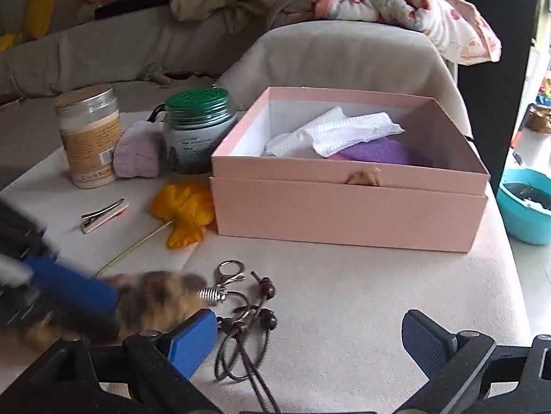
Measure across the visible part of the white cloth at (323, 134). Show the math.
Actual size ≈ 13.4 cm
Edges: (266, 153), (387, 113)
Size in the image = √((387 - 266)² + (153 - 113)²) = 127 px
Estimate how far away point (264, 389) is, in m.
0.169
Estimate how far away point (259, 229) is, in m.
0.268
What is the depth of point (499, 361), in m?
0.081
